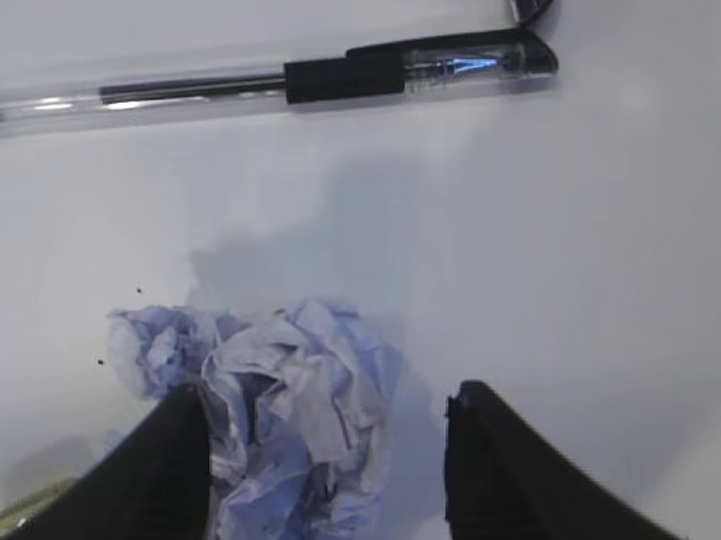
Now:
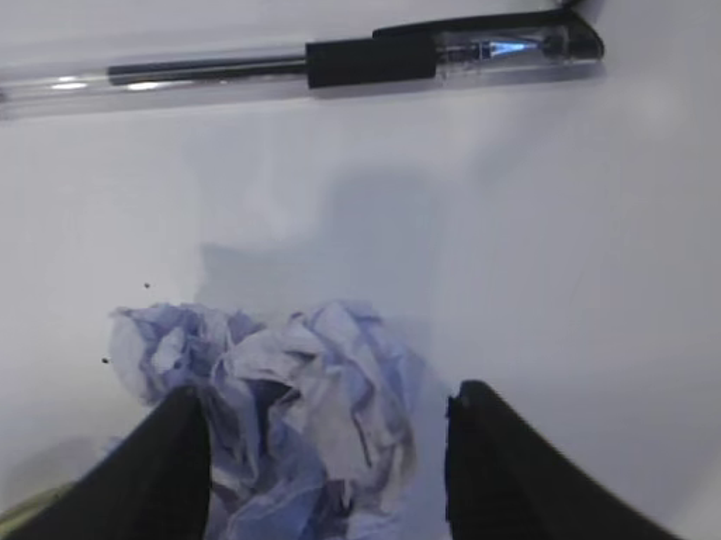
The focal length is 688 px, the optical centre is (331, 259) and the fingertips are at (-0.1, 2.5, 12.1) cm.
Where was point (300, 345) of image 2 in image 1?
[283, 338]
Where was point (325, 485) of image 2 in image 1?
[310, 471]
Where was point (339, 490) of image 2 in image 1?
[323, 474]
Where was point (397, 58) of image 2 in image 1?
[368, 75]
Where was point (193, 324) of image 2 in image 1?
[184, 325]
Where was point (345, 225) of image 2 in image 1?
[323, 229]
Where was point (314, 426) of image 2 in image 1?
[297, 413]
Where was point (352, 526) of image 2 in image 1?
[335, 508]
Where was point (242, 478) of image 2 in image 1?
[232, 466]
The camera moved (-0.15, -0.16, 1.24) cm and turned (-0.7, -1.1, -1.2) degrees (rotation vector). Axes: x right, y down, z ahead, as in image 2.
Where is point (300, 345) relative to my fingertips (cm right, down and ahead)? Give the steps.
Same point in image 1: (283, 338)
Lens distortion: small
Corrected for the turn = (283, 338) rotated by (0.7, 1.1, 1.2) degrees = (295, 329)
Parallax in y = 329 − 345 = -16 px
Pixels from centre = 329 − 259 = 70 px
Depth = (focal length × move down − pixels from centre × move ahead) / parallax = (688 × (-0.16) − 70 × 1.24) / (-16) = (-110.08 − 86.8) / (-16) = -196.88 / (-16) = 12.3 cm
Right of the camera = (x − centre x) × depth / focal length = (300 − 331) × 12.3 / 688 = -0.6 cm
Down from the camera = (y − centre y) × depth / focal length = (345 − 259) × 12.3 / 688 = 1.5 cm
Offset = (right, down, depth) − fingertips = (-0.6, 1.5, 12.3) − (-0.1, 2.5, 12.1) = (-0.5, -1.0, 0.2) cm
Between the fingers? maybe
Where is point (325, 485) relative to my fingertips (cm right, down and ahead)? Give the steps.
Same point in image 1: (310, 471)
Lens distortion: small
Corrected for the turn = (310, 471) rotated by (0.7, 1.1, 1.2) degrees = (319, 461)
Parallax in y = 461 − 485 = -24 px
Pixels from centre = 461 − 259 = 202 px
Depth = (focal length × move down − pixels from centre × move ahead) / parallax = (688 × (-0.16) − 202 × 1.24) / (-24) = (-110.08 − 250.48) / (-24) = -360.56 / (-24) = 15.0 cm
Right of the camera = (x − centre x) × depth / focal length = (325 − 331) × 15.0 / 688 = -0.1 cm
Down from the camera = (y − centre y) × depth / focal length = (485 − 259) × 15.0 / 688 = 4.9 cm
Offset = (right, down, depth) − fingertips = (-0.1, 4.9, 15.0) − (-0.1, 2.5, 12.1) = (0.0, 2.4, 2.9) cm
Between the fingers? no
